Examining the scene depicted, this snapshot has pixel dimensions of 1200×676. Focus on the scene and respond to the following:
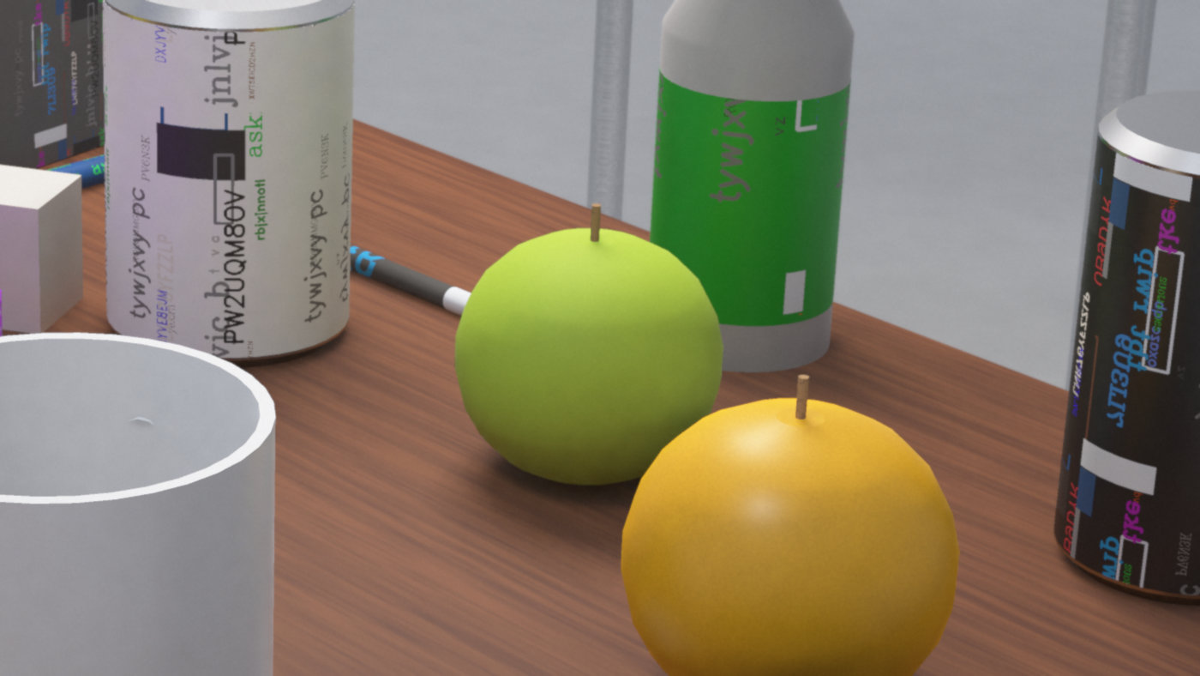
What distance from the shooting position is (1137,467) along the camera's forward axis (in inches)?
31.13

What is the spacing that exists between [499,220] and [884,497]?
37.5 centimetres

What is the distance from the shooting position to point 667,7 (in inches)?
141.98

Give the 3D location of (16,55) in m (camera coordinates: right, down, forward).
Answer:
(-0.200, -0.097, 1.059)

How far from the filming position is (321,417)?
35.08 inches

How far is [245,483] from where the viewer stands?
23.64 inches

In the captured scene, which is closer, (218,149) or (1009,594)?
(1009,594)

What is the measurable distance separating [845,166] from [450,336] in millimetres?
2158

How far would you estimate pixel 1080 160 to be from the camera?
3139mm

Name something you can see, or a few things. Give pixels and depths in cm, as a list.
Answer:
- mug (137, 547): 58.4 cm

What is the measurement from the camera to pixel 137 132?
35.40 inches

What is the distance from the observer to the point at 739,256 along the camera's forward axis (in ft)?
3.034

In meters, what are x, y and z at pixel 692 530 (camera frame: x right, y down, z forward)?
(0.021, 0.044, 0.702)

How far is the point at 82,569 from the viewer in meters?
0.581

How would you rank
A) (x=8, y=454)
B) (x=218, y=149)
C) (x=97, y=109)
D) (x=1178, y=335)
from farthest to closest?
(x=97, y=109), (x=218, y=149), (x=1178, y=335), (x=8, y=454)

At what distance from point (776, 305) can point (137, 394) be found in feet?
1.040

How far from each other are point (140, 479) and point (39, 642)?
0.082m

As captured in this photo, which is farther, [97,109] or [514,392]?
[97,109]
